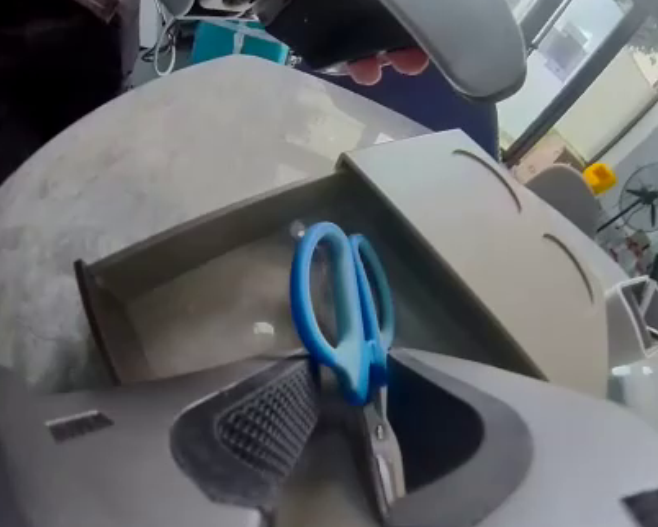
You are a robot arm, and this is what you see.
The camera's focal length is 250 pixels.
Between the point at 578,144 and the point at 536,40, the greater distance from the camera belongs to the point at 578,144.
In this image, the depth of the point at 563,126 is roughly 1.77 m.
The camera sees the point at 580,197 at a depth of 0.42 m.
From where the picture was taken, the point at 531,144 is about 2.01 m away.
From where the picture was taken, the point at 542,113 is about 1.71 m away.
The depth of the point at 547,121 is 1.72 m.
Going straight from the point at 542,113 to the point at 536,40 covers 0.82 m.
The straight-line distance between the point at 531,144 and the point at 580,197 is 2.55 m.
